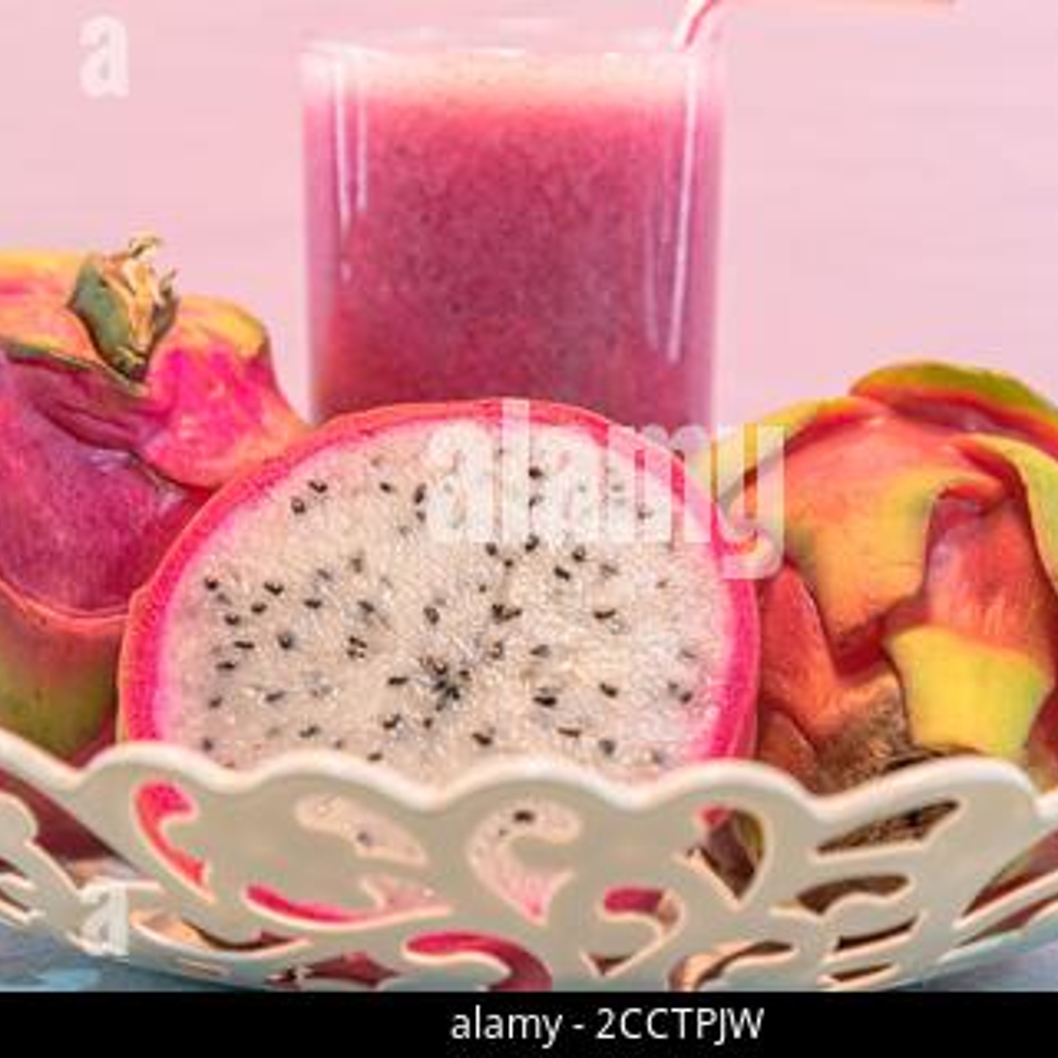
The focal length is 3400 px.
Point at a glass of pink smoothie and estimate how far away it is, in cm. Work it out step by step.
Pixel: (514, 219)
Edge pixels: (309, 190), (715, 246)
Apparent size = sqrt((715 - 309)^2 + (246 - 190)^2) = 410 px
Real size ≈ 7.4 cm
Distance from the camera = focal length * real size / apparent size = 3400 * 7.4 / 410 = 61.4 cm
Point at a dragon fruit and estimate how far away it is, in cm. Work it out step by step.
Pixel: (447, 619)
Edge pixels: (130, 639), (752, 593)
Apparent size = sqrt((752 - 130)^2 + (639 - 593)^2) = 624 px
Real size ≈ 9.8 cm
Distance from the camera = focal length * real size / apparent size = 3400 * 9.8 / 624 = 53.4 cm
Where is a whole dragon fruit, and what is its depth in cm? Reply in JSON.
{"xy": [963, 590], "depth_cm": 53.0}
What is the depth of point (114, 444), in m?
0.557
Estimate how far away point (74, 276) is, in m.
0.572
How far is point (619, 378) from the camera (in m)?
0.620
